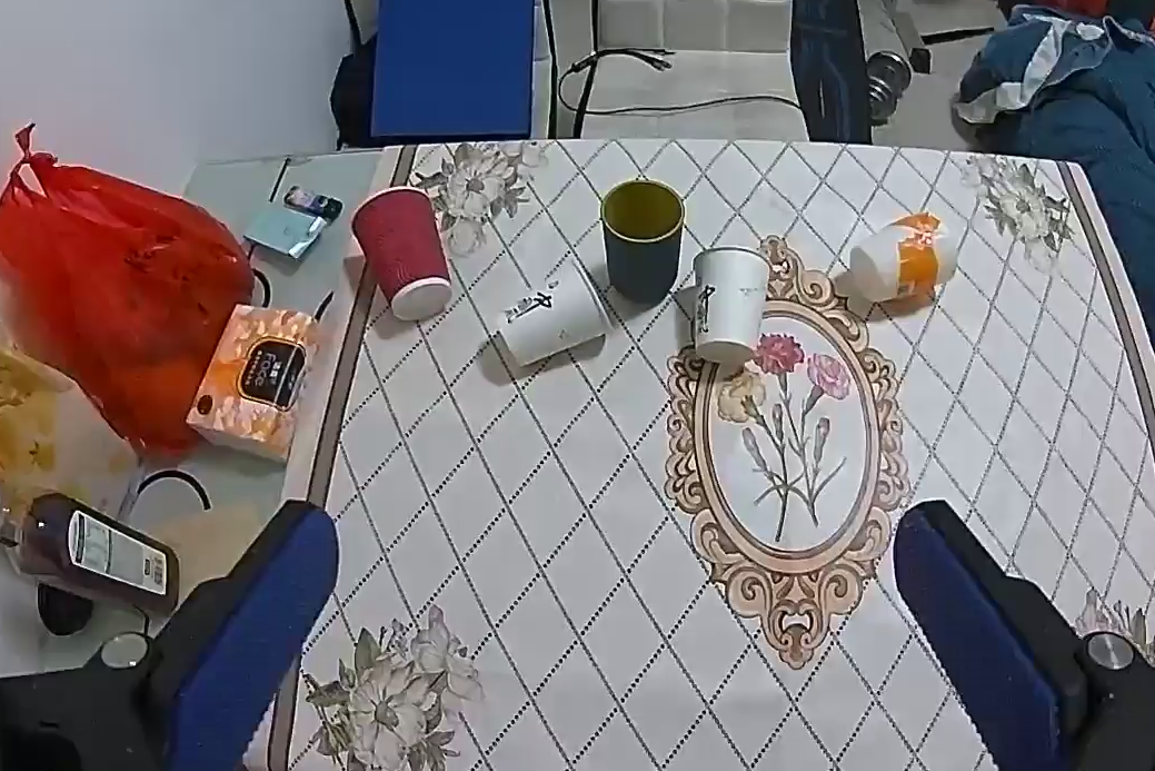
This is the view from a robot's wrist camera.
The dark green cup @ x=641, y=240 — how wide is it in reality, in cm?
6.7 cm
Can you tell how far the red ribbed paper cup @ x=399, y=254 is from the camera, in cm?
That's 63.2 cm.
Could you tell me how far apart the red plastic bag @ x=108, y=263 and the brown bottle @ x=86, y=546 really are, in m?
roughly 0.262 m
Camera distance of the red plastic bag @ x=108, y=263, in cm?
About 51.1 cm from the camera.
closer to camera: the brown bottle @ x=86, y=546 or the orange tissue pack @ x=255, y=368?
The brown bottle is nearer.
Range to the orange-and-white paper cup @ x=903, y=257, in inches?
Roughly 23.9 in.
